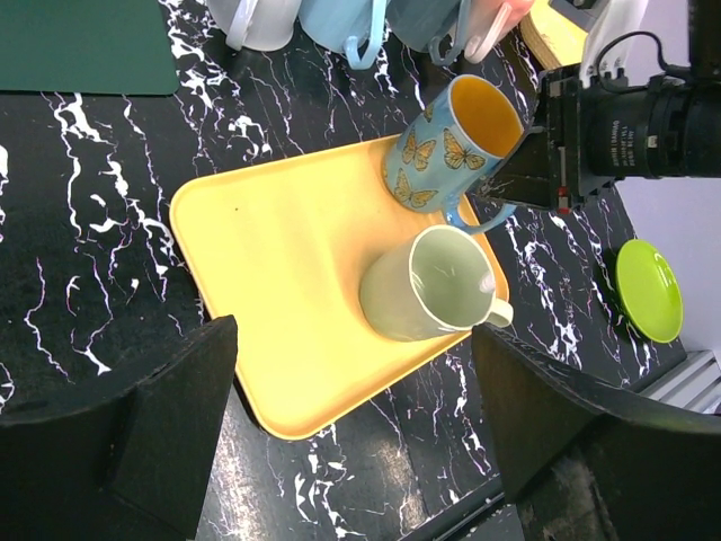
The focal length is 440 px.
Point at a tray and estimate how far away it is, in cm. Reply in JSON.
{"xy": [278, 237], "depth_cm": 38.1}
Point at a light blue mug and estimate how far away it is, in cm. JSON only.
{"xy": [339, 25], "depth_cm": 44.2}
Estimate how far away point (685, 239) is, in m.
0.684
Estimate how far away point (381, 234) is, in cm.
43.5
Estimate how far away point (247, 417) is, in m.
0.331
